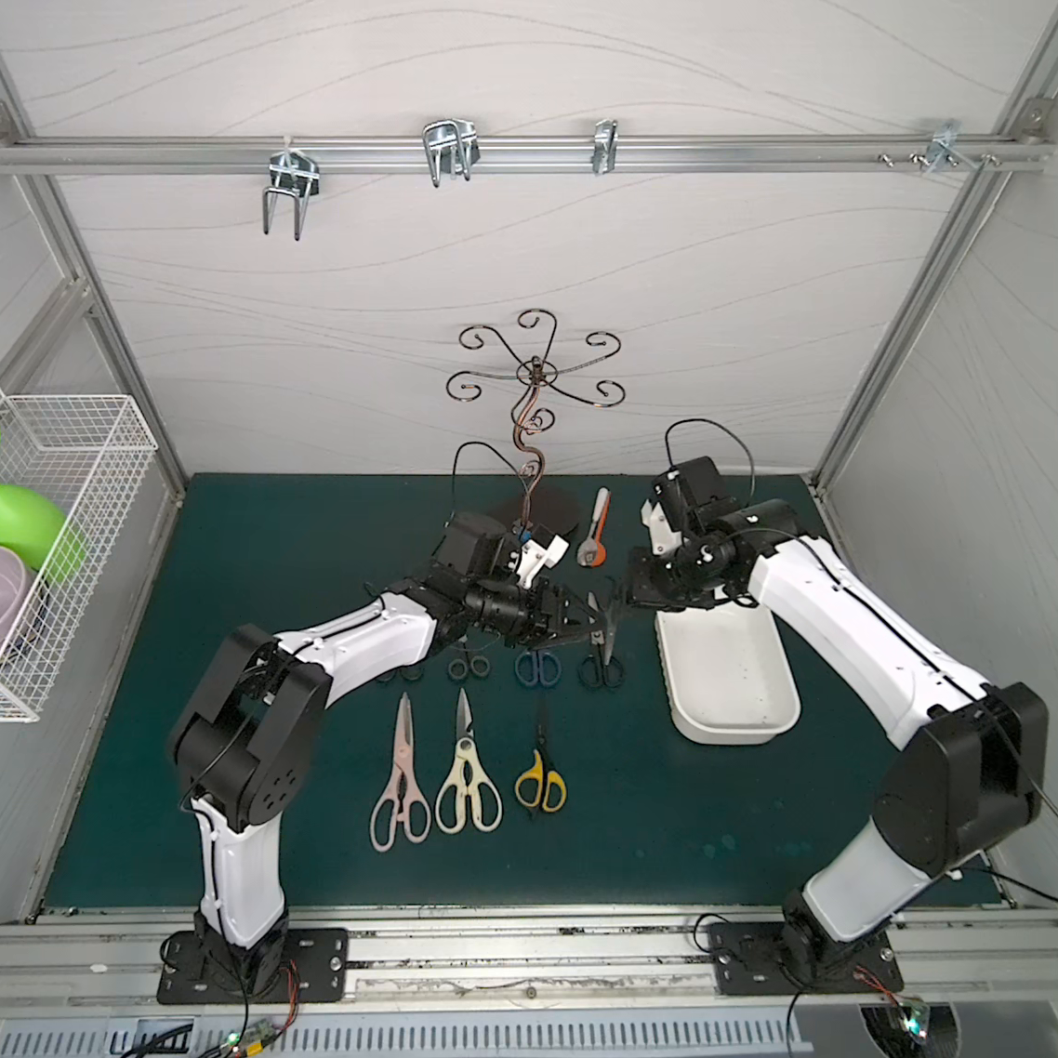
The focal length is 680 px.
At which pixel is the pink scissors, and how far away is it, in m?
(407, 805), 0.863 m
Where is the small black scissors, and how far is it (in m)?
(481, 666), 0.990 m
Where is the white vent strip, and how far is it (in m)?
(456, 1038), 0.718 m
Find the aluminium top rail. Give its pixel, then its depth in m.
(0, 152), 0.779 m
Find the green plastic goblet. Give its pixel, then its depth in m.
(53, 546), 0.627 m
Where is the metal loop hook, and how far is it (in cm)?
(452, 148), 78.2 cm
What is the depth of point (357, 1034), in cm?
71.8
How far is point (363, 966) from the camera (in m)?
0.767
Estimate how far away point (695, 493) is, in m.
0.667
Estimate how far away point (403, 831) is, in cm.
84.3
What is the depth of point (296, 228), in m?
0.744
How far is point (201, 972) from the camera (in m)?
0.745
